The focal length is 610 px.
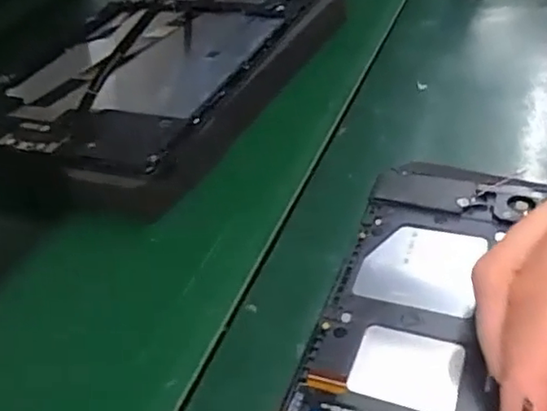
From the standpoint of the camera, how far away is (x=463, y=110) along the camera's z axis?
33.7 centimetres

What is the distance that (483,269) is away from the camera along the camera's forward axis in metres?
0.186

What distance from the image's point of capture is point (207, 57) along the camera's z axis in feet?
1.241

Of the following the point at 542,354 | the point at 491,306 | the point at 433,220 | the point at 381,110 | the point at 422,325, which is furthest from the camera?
the point at 381,110

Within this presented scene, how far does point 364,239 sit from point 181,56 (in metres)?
0.207

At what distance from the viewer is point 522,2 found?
1.430ft

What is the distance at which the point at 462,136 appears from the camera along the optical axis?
0.312 metres

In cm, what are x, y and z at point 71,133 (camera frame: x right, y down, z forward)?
(-10.4, -3.7, 31.7)

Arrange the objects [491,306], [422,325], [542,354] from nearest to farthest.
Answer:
[542,354] → [491,306] → [422,325]

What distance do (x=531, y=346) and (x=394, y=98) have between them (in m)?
0.217

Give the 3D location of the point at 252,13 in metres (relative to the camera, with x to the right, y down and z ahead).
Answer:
(-0.014, -0.131, 0.419)

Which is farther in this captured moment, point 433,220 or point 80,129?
point 80,129

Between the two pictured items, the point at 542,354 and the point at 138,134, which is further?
the point at 138,134

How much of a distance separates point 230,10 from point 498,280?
0.311 m

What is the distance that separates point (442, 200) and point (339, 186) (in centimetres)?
5.9

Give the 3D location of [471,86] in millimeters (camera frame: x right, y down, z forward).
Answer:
(114, -68, 353)

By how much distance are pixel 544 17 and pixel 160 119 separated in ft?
0.921

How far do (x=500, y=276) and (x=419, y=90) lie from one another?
196 millimetres

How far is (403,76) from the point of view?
37.0 centimetres

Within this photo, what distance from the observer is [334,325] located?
8.22 inches

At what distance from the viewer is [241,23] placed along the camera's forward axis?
41.2 centimetres

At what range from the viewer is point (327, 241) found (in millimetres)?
270

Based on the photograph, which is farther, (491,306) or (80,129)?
(80,129)
